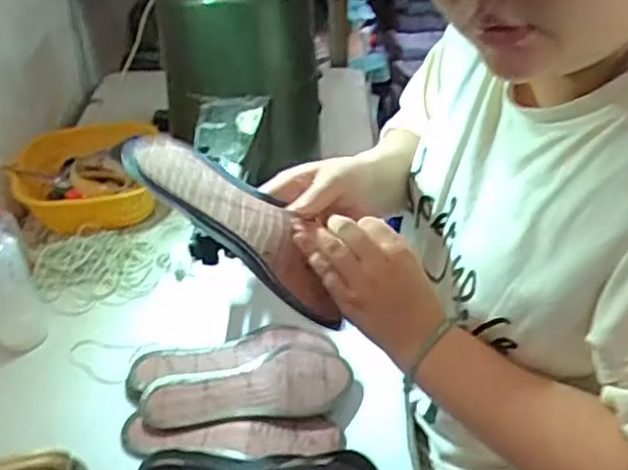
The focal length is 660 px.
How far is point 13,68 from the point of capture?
40.87 inches

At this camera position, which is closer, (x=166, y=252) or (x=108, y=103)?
(x=166, y=252)

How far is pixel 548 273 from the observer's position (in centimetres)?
47.9

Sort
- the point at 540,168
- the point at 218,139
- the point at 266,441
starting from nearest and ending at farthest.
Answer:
1. the point at 540,168
2. the point at 266,441
3. the point at 218,139

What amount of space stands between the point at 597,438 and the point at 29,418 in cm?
57.1

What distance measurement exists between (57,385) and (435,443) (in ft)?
1.38

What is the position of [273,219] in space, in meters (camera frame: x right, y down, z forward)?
(-0.033, -0.013, 0.544)

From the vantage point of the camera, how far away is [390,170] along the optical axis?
0.68 m

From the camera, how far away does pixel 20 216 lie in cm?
97.6

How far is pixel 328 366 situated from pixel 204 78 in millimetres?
404

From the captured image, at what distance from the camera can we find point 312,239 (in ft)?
1.79

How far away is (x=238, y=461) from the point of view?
2.010 feet

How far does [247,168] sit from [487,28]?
40.2 cm

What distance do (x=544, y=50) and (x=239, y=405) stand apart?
433 mm

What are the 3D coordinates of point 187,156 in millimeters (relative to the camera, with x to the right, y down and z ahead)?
(-107, -67, 561)

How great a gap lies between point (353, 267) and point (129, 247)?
48.3 centimetres

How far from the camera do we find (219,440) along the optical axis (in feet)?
2.12

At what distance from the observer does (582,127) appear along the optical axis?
1.575 feet

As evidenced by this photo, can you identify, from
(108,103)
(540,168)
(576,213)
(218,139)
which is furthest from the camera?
(108,103)

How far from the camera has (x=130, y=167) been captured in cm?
53.9

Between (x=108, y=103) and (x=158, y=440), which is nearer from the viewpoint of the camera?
(x=158, y=440)

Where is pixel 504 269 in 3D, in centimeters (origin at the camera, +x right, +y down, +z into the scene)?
(14.9, 2.7, 51.9)

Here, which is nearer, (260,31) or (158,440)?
(158,440)
